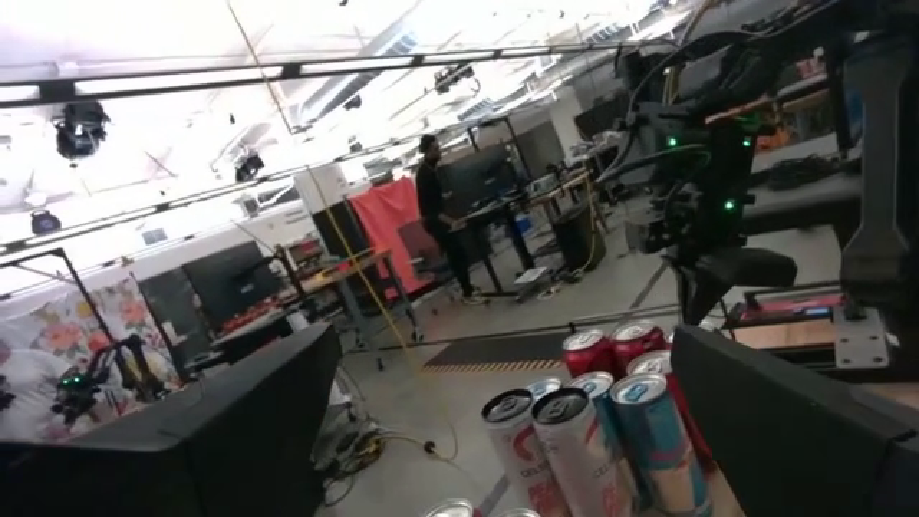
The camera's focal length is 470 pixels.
What distance lies between the blue canned beverage at (x=598, y=394) and the tips of the gripper in millimetres?
Answer: 372 millimeters away.
sideways and vertical correction to aim the gripper at the can at (x=598, y=496) in millimetres?
Answer: Go 104 millimeters to the right and 266 millimeters down.
Estimate the distance from the camera to the can at (x=598, y=496). Measure in millimetres.
Answer: 394 millimeters, roughly.
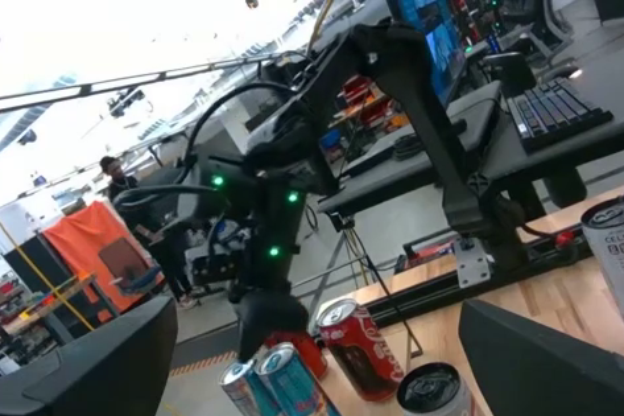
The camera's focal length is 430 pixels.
What distance lies between the blue can at (x=240, y=382) and the tips of the gripper in millimetres?
Answer: 411 millimeters away.
sideways and vertical correction to aim the gripper at the red can at (x=363, y=355) in millimetres?
Answer: Go 86 millimeters to the right and 243 millimeters down.
Estimate the distance from the camera to the white can at (x=442, y=414). Measure in millimetres.
Answer: 324 millimeters, roughly.
